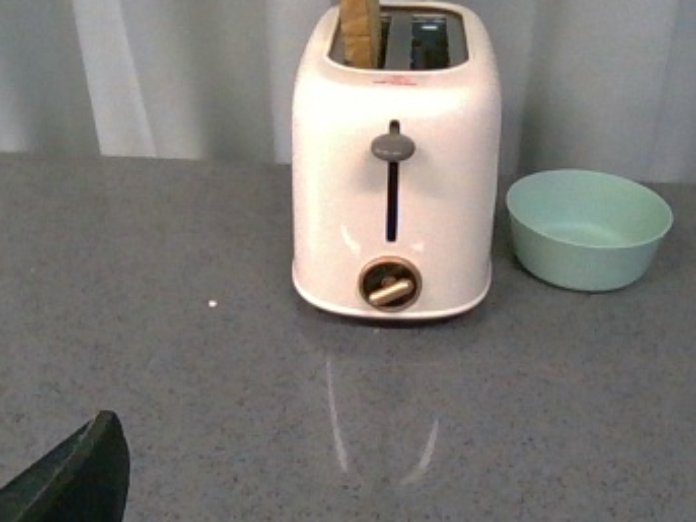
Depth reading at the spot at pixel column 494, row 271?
Around 23.8 inches

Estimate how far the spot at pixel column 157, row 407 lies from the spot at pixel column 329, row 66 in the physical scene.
Around 9.0 inches

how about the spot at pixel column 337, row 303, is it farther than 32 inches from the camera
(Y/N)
N

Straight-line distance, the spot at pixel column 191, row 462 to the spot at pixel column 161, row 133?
Around 16.0 inches

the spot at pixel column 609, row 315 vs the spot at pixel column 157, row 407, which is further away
The spot at pixel column 609, row 315

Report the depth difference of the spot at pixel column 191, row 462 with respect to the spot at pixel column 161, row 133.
Around -12.9 inches

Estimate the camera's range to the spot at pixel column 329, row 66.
Around 19.6 inches

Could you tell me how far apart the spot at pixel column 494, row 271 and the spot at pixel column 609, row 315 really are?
Around 3.7 inches

